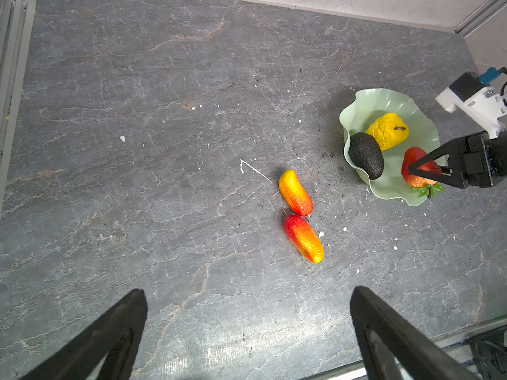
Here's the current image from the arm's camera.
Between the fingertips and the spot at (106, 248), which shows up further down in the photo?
the fingertips
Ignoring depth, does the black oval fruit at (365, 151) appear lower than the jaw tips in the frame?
no
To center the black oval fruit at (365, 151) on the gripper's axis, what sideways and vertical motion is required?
21.9 cm to the right, 4.1 cm down
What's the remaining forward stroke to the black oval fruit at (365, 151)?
32.3 cm
